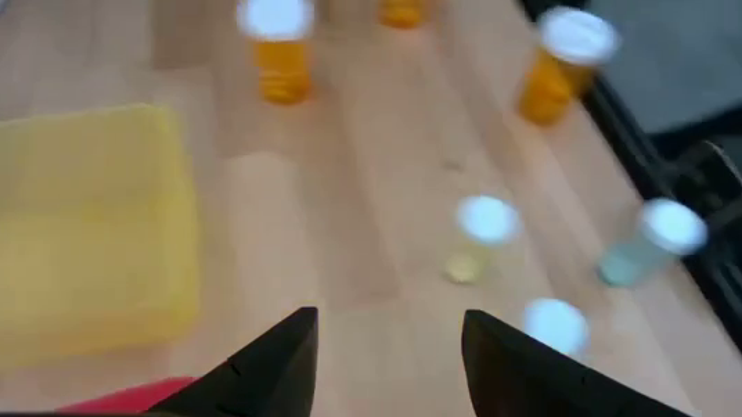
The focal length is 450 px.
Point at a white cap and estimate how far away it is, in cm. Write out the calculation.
Position in the image: (579, 39)
Opposite edges: (539, 22), (614, 52)
Apparent span = √((614 − 539)² + (52 − 22)²) = 81 px
Actual span ≈ 5.2 cm
Depth = focal length × actual span ÷ apparent span = 450 × 5.2 ÷ 81 = 28.9 cm
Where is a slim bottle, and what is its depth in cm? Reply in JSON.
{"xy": [669, 237], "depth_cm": 23.1}
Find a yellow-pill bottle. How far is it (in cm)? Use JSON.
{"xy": [278, 42], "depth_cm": 29.5}
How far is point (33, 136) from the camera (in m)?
0.254
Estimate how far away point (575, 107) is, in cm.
35.5
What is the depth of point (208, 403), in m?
0.062
